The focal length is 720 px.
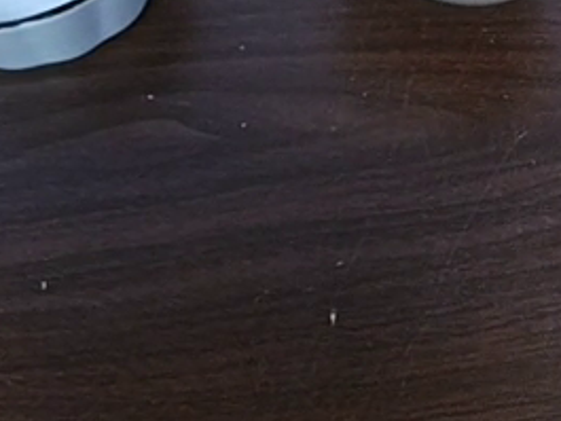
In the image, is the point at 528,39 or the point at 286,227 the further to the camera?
the point at 528,39

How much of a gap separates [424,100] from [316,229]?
0.073 m

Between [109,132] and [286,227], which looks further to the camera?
[109,132]

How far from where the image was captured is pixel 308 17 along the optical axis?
1.025ft

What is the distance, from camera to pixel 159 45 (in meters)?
0.308

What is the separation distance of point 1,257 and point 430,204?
16.6 centimetres

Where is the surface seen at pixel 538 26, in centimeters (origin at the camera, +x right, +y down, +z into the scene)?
(12.0, -8.1, 30.8)

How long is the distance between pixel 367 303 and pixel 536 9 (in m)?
0.163

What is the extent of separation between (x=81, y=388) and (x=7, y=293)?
49 millimetres

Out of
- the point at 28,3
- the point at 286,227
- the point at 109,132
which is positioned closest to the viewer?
the point at 286,227

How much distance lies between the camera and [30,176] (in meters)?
0.280

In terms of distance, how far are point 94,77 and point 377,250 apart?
14.3 cm

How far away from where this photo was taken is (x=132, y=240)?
0.267m

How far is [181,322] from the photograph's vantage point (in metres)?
0.253

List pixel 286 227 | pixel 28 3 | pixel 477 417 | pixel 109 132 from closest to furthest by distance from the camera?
pixel 477 417
pixel 286 227
pixel 109 132
pixel 28 3

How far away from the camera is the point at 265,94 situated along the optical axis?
11.61 inches

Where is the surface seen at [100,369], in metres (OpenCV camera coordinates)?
(-0.062, 0.057, 0.244)

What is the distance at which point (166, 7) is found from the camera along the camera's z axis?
31.9 cm

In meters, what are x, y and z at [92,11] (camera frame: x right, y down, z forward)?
(-0.075, -0.080, 0.274)

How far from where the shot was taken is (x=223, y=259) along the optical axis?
26.3 centimetres

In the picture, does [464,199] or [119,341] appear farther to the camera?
[464,199]

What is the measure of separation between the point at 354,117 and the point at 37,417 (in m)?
0.168

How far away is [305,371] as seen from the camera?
0.244 meters
